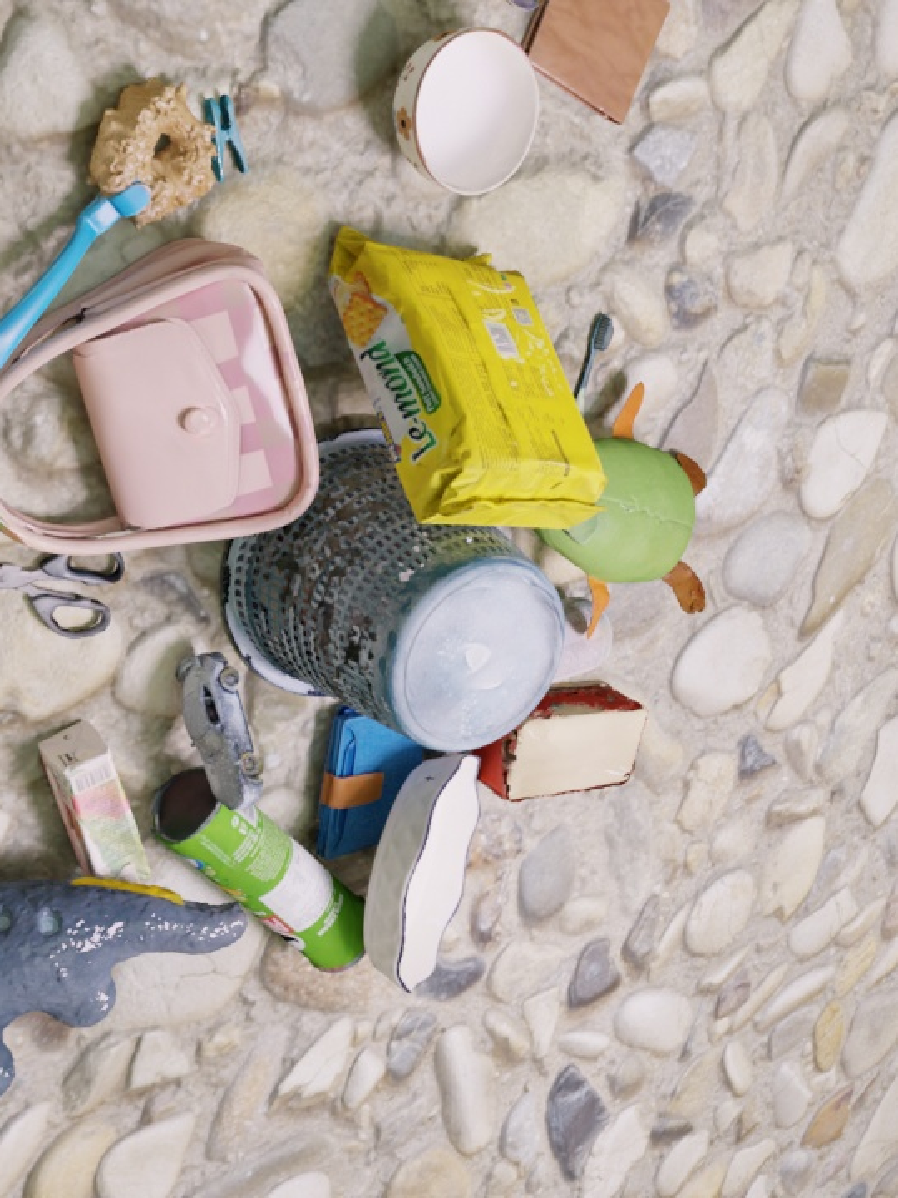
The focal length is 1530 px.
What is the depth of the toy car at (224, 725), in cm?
113.0
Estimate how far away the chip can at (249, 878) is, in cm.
123.4
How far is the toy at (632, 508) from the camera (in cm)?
131.7
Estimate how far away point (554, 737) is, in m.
1.353
